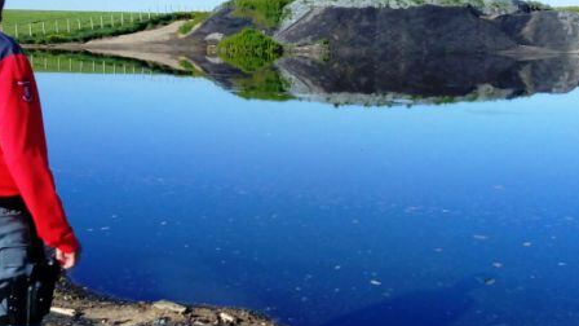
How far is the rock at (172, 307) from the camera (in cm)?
661.9
